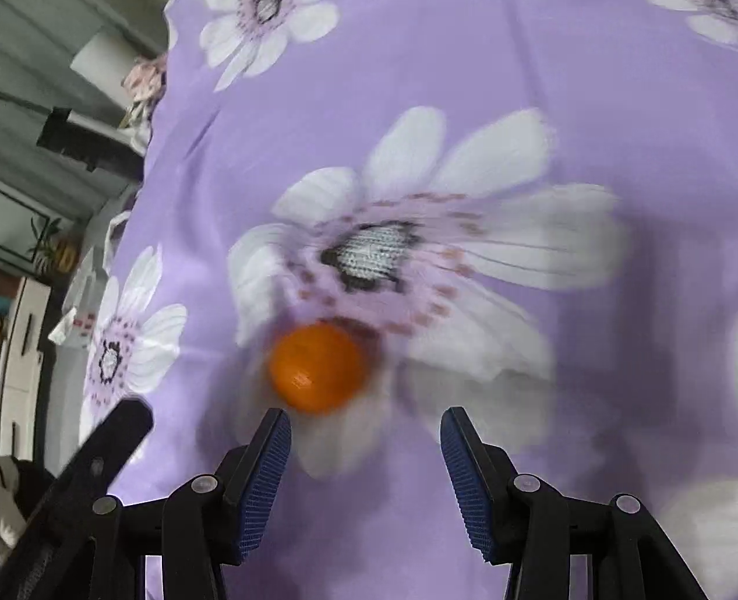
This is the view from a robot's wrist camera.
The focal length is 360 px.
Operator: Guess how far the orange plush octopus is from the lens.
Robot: Can't see any orange plush octopus
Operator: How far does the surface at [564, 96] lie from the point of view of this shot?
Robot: 18 cm
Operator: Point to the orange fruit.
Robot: [315, 367]
